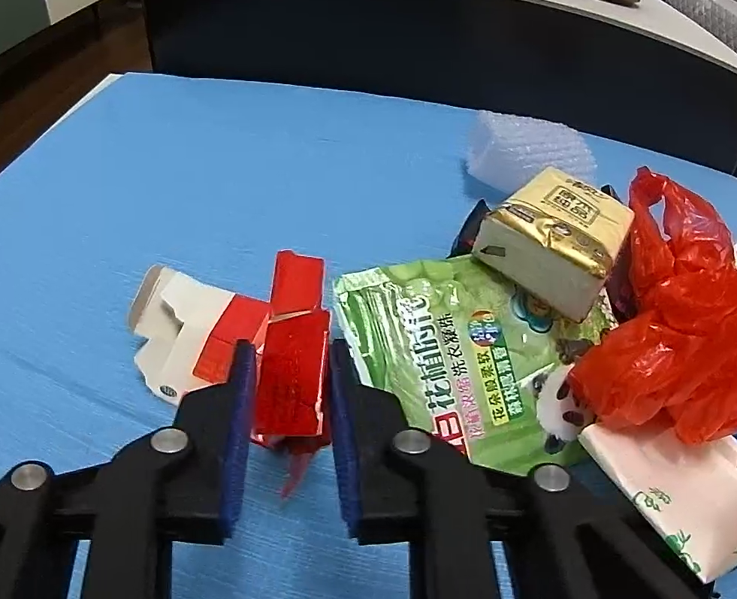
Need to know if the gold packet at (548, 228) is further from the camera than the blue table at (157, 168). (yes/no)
No
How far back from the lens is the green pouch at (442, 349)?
About 6.7 inches
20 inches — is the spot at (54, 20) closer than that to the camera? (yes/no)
No
